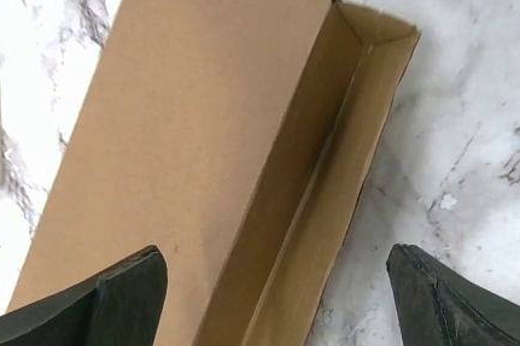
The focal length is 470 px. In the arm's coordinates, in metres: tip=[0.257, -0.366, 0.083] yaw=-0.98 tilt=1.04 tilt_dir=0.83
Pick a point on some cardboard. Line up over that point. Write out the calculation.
Cardboard: pixel (233, 113)
Where the gripper would land: (317, 256)
Error right in the image: about -0.023 m
Error up in the image: about 0.052 m
Image right, in the arm's axes = (cos(yaw), sin(yaw)) = (cos(-0.98), sin(-0.98)) = (0.557, -0.830)
Image up, in the arm's axes = (-sin(yaw), cos(yaw)) = (0.830, 0.557)
Move = error right * image right + error up * image up = -0.023 * (0.557, -0.830) + 0.052 * (0.830, 0.557) = (0.030, 0.048) m
Goal = tip + move = (0.257, -0.366) + (0.030, 0.048) = (0.287, -0.318) m
Length of the move = sqrt(0.030^2 + 0.048^2) = 0.057 m
Lined up to begin with (within 0.02 m)? 0.057 >= 0.02, so no
